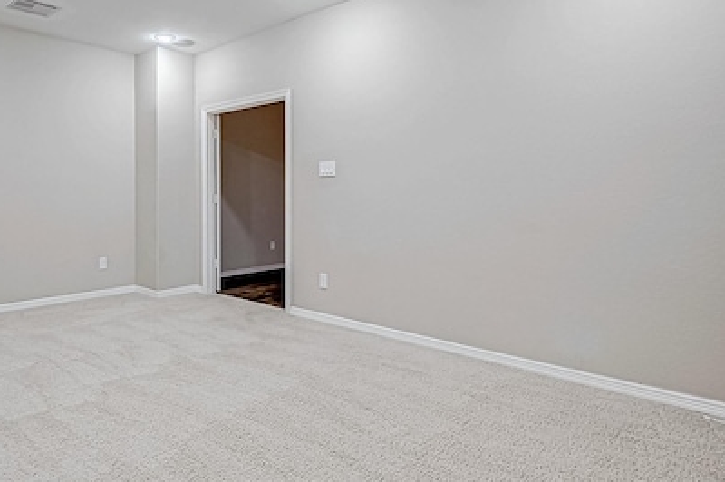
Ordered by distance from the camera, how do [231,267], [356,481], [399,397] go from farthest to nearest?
[231,267], [399,397], [356,481]

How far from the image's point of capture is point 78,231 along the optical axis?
4.96 meters

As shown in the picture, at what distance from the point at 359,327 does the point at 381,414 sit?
1564 mm

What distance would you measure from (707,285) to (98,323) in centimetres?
427

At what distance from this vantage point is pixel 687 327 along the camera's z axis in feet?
9.62

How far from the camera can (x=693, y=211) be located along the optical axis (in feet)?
9.37

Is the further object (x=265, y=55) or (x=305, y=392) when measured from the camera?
(x=265, y=55)

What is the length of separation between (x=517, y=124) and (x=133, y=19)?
3429mm

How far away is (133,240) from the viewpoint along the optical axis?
5457mm

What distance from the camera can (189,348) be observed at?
3.61 metres

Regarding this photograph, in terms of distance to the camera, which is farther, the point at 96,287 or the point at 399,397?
the point at 96,287

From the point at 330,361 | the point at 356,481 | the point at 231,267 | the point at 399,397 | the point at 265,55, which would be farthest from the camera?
the point at 231,267

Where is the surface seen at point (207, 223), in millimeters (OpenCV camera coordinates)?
(-1775, -204, 5473)

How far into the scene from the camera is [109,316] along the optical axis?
4.40 metres

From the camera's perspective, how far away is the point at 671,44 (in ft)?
9.25

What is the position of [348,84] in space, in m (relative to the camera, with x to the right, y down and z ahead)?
(-0.13, -1.34, 4.14)

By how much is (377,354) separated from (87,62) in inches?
167

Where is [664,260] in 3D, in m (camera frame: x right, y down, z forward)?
(1.58, 0.08, 2.95)

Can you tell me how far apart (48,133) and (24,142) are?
25 centimetres

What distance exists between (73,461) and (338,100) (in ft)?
10.5

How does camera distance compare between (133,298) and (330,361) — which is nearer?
(330,361)

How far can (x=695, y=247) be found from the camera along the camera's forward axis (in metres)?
2.87

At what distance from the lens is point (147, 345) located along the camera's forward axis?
3.65m
